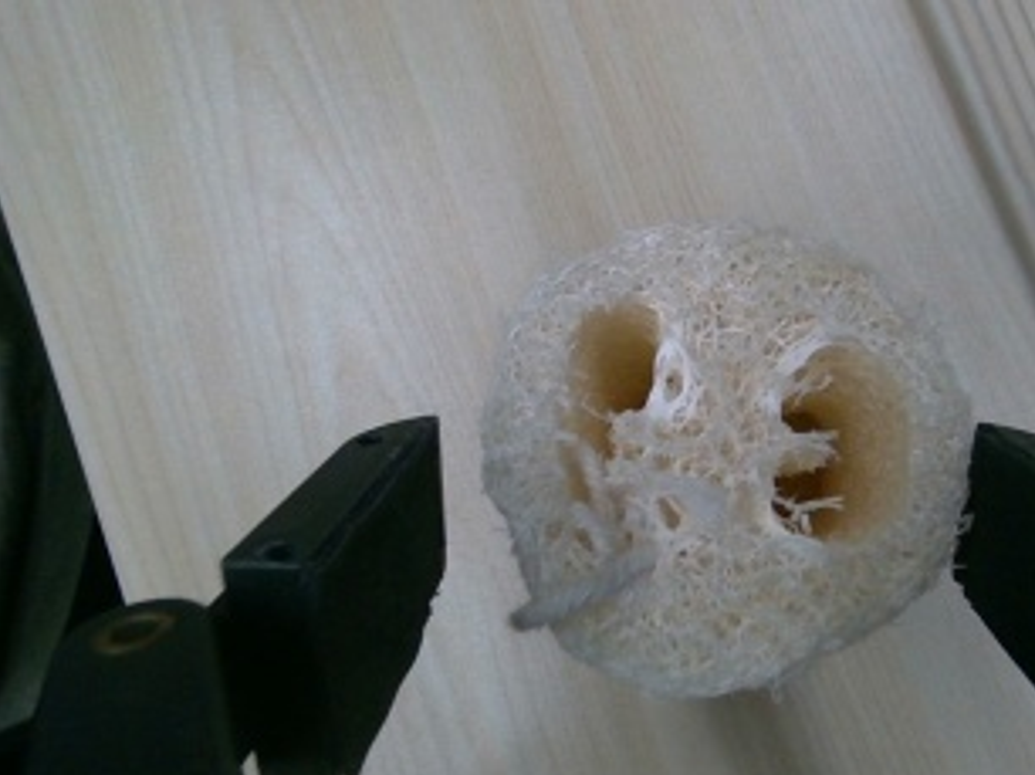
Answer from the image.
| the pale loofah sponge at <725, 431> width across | 6 cm. |
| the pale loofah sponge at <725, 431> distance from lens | 9 cm. |
